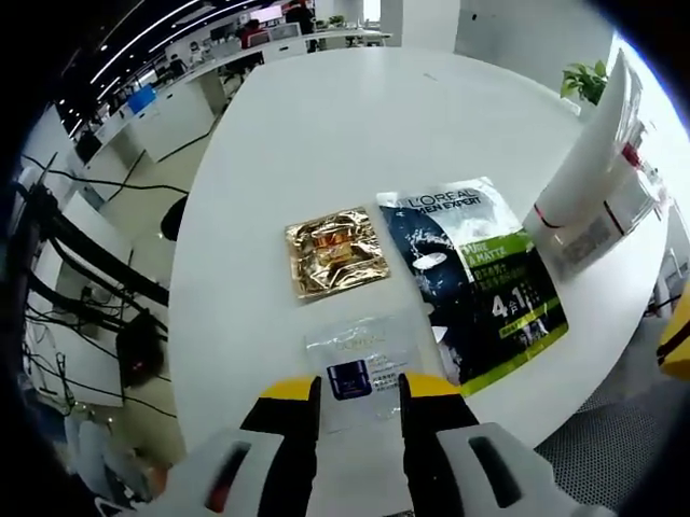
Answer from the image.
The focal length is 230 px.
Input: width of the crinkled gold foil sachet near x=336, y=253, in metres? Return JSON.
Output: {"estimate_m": 0.064}
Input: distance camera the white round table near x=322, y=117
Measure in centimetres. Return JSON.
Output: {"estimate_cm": 24.9}
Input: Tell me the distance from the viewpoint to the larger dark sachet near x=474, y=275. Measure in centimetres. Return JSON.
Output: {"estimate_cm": 14.2}
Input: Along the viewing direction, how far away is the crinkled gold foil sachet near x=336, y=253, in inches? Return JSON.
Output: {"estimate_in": 6.2}
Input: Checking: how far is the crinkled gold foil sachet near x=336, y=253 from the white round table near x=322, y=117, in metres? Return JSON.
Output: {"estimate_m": 0.214}
